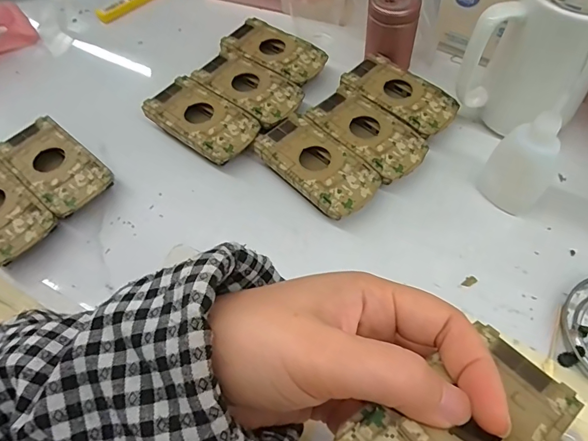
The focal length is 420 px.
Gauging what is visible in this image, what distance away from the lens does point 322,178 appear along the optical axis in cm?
30.6

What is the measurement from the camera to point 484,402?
0.472ft

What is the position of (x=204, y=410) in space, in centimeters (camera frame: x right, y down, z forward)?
(-2.9, 6.1, 13.6)

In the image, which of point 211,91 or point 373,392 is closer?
point 373,392

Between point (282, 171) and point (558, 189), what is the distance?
216 mm

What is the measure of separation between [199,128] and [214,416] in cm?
25.2

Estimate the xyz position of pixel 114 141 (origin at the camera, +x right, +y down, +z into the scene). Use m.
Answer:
(-0.159, -0.070, 0.379)

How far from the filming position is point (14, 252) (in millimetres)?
297

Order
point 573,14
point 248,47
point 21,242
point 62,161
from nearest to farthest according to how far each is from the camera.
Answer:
point 573,14 < point 21,242 < point 62,161 < point 248,47

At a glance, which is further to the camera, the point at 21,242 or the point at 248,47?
the point at 248,47

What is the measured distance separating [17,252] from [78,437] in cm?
19.5

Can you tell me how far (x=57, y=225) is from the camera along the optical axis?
0.314 m

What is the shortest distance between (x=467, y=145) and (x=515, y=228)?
0.081m

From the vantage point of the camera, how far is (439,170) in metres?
0.326

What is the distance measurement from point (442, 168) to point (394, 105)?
0.066m

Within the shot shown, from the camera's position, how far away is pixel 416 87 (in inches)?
13.77

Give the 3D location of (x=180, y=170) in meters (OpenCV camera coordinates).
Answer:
(-0.092, -0.042, 0.348)

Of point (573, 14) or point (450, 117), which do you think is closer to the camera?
point (573, 14)

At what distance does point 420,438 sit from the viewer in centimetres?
13.9

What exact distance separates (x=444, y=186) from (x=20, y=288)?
324 millimetres

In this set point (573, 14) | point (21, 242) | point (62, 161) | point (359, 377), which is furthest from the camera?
point (62, 161)

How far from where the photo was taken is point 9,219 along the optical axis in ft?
0.999

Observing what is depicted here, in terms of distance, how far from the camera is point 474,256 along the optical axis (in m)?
0.291
